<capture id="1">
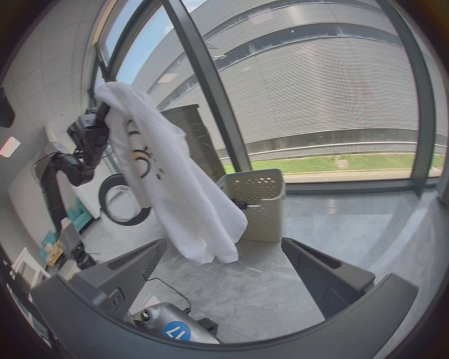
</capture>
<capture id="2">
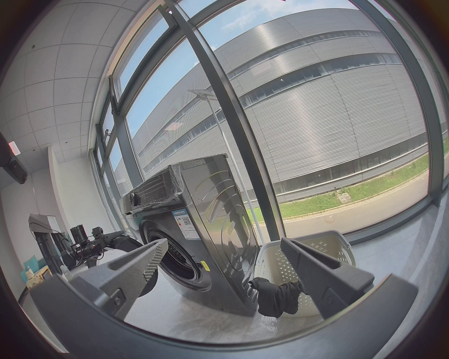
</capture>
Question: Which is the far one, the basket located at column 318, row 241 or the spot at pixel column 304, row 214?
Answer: The spot at pixel column 304, row 214 is deeper.

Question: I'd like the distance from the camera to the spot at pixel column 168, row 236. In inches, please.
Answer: Depth: 17.4 in.

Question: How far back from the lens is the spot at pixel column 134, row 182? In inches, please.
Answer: 56.7 in from the camera.

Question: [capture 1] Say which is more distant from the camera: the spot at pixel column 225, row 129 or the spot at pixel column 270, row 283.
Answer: The spot at pixel column 225, row 129, I'd say.

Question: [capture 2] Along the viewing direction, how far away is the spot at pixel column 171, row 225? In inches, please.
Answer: Depth: 15.5 in.

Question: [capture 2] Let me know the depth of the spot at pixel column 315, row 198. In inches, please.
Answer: 24.4 in from the camera.

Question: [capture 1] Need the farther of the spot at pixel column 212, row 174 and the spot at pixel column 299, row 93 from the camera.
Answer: My answer is the spot at pixel column 212, row 174.

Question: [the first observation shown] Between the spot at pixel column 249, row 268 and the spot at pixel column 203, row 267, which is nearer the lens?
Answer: The spot at pixel column 249, row 268, I think.

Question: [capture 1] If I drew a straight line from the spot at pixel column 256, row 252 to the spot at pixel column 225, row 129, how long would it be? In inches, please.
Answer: They're about 30.4 in apart.

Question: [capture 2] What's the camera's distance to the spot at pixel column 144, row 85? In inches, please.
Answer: About 41.2 in.

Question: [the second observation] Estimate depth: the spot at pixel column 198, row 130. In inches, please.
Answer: 33.6 in from the camera.

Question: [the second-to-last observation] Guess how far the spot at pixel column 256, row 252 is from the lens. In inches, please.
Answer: Close to 24.4 in.

